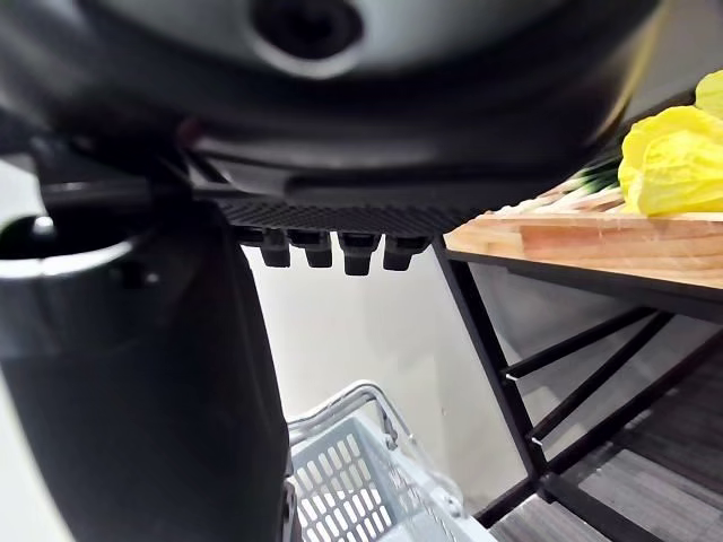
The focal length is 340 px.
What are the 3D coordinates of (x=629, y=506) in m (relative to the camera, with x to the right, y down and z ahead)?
(0.554, 0.487, 0.705)

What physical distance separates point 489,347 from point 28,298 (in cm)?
80.9

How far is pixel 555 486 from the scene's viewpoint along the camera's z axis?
2.659ft

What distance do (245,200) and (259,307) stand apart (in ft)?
0.072

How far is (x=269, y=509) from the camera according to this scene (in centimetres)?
7.2

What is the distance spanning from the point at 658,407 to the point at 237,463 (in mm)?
1154

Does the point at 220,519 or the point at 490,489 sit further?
the point at 490,489

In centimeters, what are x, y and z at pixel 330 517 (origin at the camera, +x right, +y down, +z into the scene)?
(-5.6, 36.8, 51.7)

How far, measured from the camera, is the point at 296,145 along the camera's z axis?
0.051 meters

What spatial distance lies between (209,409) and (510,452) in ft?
3.175

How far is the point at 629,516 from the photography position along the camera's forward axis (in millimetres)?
688

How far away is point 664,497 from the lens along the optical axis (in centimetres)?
68.5

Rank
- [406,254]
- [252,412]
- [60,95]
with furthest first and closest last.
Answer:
[406,254], [252,412], [60,95]

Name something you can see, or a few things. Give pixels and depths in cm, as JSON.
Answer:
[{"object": "basket", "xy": [363, 480], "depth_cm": 51.6}]

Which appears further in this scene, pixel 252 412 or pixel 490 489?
pixel 490 489

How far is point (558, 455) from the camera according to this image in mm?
858

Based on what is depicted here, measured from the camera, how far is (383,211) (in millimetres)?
72

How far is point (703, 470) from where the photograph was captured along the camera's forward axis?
0.691m
